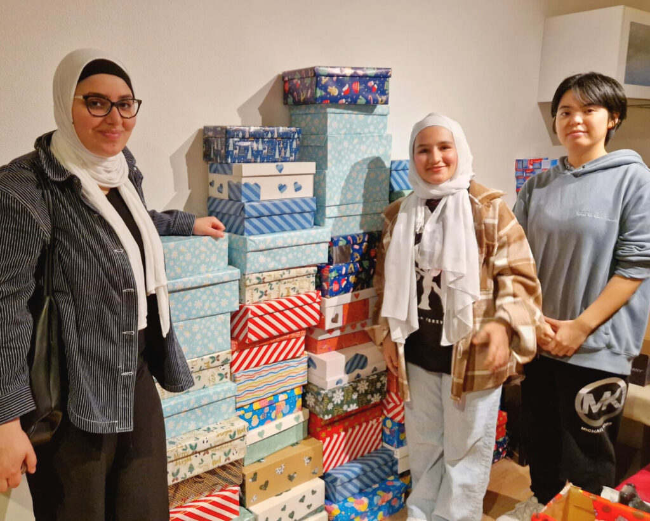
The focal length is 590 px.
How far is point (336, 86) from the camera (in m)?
1.88
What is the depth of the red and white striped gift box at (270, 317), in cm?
183.3
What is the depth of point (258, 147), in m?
1.78
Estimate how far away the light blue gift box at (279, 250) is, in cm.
181.2
